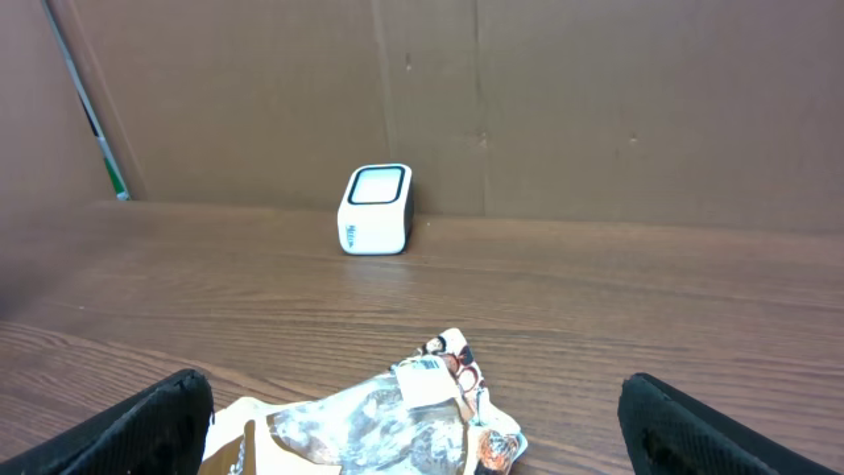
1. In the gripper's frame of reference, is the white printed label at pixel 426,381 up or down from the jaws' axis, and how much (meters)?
Go 0.153 meters down.
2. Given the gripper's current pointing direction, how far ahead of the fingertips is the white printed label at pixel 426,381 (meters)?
I'd say 0.166 meters.
